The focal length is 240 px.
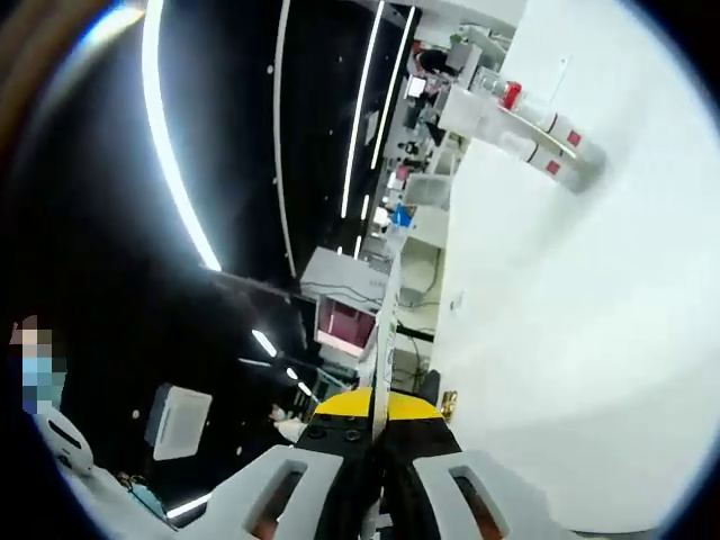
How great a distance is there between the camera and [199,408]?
1841mm

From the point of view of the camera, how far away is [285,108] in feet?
7.54

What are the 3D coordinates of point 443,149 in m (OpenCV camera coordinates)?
(0.706, -1.387, 2.125)

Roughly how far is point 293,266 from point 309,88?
319.7cm

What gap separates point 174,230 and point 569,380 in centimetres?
248.8

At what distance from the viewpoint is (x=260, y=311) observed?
783 mm

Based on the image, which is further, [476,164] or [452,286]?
[476,164]

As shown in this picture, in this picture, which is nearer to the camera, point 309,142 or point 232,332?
point 232,332

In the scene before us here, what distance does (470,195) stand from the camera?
2.255ft

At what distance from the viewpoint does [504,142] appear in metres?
0.21

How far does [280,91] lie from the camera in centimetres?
194.6

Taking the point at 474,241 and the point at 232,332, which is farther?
the point at 232,332

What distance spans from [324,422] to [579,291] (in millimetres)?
251

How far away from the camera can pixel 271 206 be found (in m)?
3.07

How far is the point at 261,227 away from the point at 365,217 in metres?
2.73

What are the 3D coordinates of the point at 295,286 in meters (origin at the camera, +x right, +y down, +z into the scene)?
(-1.675, 0.078, 4.770)

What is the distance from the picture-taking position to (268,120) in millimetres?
2125

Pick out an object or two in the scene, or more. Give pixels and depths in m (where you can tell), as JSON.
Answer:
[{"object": "white table", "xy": [586, 314]}, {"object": "bottles", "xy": [550, 162], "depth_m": 0.183}]
